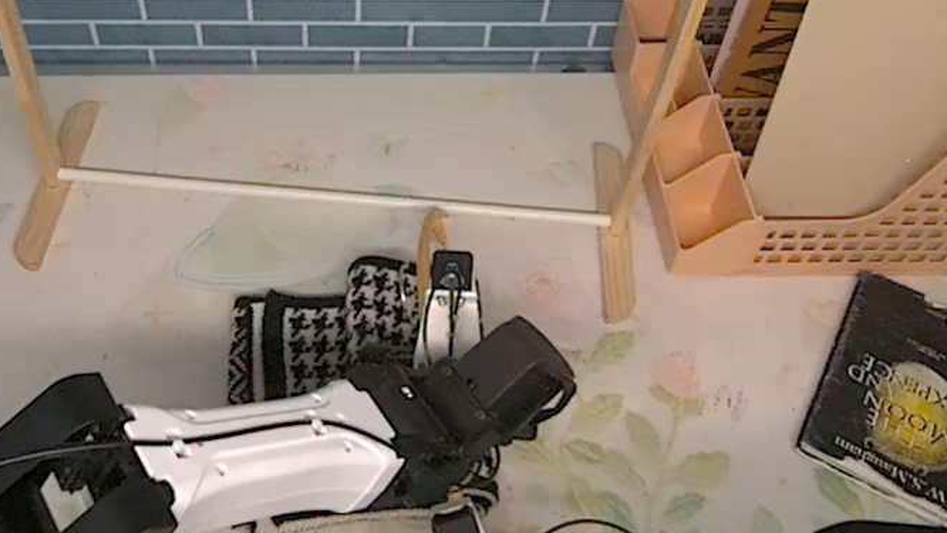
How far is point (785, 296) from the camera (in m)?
1.043
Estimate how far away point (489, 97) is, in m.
1.216
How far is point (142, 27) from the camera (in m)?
1.227
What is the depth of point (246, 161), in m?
1.161
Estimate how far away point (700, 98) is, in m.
1.096
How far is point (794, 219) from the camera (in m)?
1.009
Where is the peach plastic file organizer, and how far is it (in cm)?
(899, 98), 95.4 cm
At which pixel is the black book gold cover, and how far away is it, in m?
(912, 394), 0.957 m
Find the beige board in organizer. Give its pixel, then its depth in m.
(895, 61), 0.928 m
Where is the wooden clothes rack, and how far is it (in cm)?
(63, 152), 112.0 cm
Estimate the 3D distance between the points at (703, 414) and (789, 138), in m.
0.265
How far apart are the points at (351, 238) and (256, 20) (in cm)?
29.9
